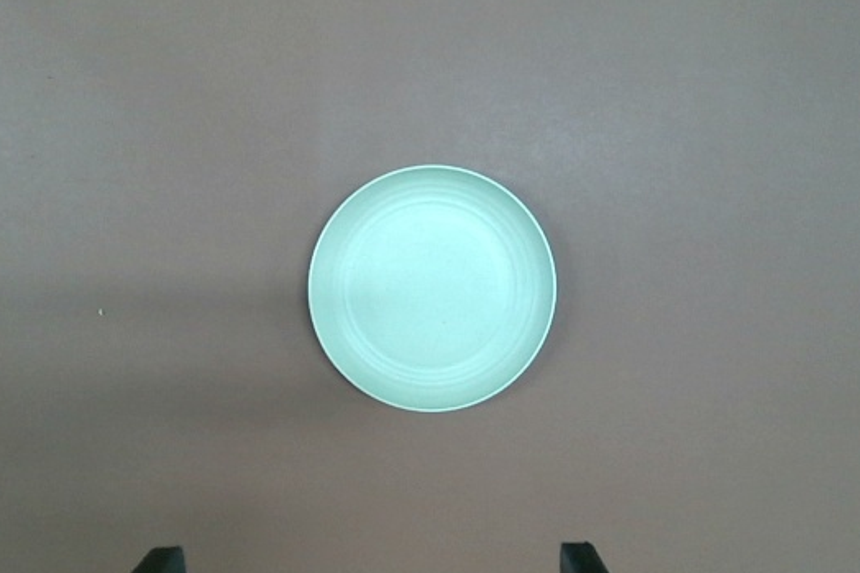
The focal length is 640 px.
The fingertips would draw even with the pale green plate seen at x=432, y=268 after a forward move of 0.433m.
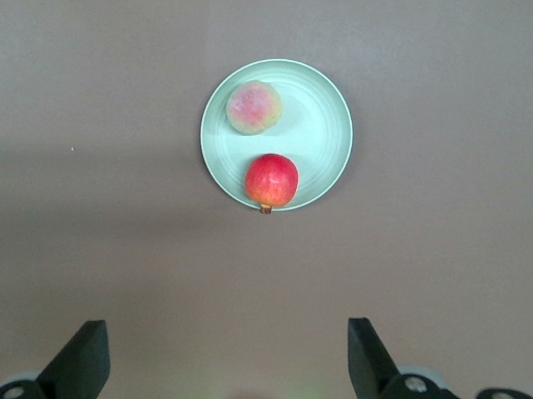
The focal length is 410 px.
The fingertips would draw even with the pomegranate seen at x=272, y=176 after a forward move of 0.405m.
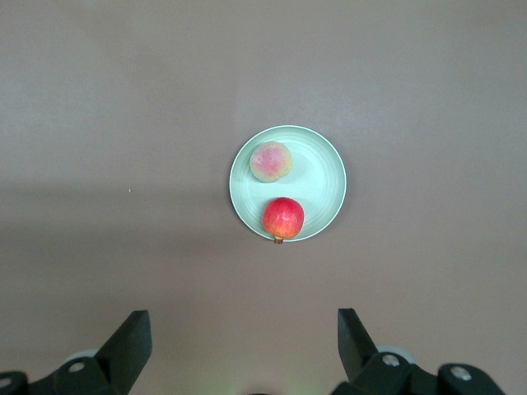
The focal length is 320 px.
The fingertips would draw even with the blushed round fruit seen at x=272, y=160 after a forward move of 0.410m.
